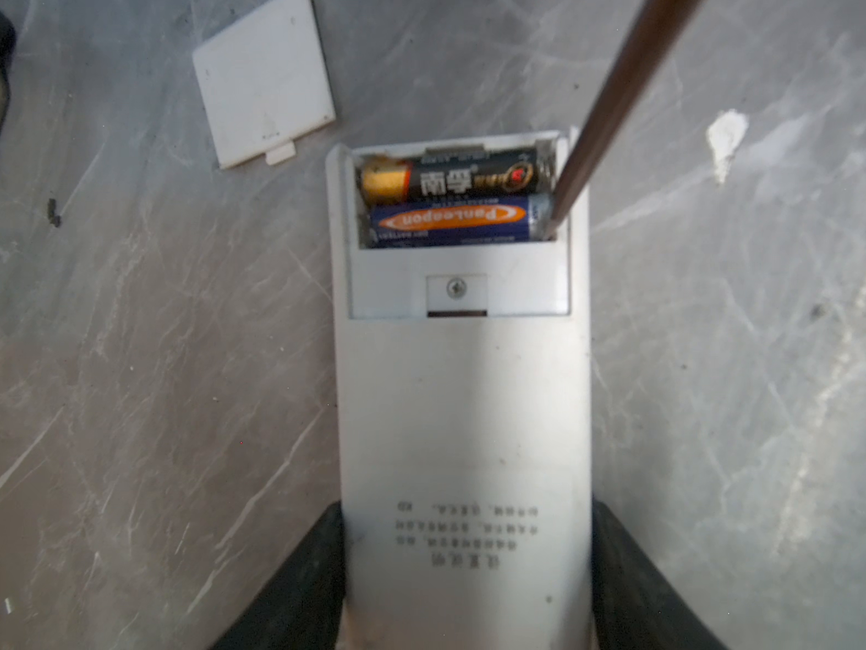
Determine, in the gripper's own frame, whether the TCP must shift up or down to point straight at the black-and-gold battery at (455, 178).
Up
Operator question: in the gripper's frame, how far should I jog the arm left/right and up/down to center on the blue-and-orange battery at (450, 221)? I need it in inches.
Left: 0.1 in and up: 2.7 in
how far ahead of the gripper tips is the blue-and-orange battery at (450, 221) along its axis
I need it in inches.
~0.9 in
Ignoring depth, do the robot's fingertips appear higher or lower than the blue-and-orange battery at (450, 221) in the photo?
Lower
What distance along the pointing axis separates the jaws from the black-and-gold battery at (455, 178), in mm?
~27 mm
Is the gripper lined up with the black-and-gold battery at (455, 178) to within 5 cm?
No
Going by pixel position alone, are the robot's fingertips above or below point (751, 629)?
Above
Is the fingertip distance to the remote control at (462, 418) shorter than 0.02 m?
No
